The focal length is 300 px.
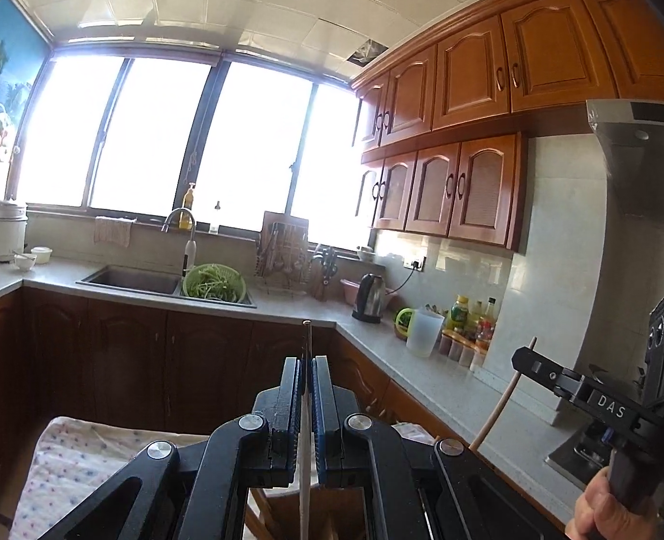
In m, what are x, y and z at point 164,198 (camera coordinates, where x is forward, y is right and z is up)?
(1.588, -1.013, 0.457)

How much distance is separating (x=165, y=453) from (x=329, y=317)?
1.30 metres

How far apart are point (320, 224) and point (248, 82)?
1.11m

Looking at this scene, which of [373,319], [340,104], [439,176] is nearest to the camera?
[439,176]

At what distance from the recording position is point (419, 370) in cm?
91.6

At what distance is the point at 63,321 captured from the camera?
829mm

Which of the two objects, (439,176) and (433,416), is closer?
(433,416)

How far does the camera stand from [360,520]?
0.781 feet

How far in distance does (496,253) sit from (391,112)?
0.89 metres

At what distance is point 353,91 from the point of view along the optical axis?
185.8 cm

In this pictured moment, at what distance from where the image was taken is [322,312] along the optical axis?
1.41 meters

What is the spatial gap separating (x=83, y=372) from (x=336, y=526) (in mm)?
1264

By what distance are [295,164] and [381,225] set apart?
0.72 m

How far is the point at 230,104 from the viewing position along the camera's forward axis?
65.13 inches

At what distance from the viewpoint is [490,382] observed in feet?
2.87

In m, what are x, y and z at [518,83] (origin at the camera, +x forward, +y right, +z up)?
(0.704, 0.637, 0.624)

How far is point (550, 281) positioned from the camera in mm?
747

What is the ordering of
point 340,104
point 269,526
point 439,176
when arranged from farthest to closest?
point 340,104 > point 439,176 > point 269,526

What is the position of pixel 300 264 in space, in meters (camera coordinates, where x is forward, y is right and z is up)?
(1.602, -0.169, 0.029)

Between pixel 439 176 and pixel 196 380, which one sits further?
pixel 439 176

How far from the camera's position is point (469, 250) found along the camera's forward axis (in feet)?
4.48

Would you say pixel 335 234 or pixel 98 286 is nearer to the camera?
pixel 98 286

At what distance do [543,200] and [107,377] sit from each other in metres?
1.80
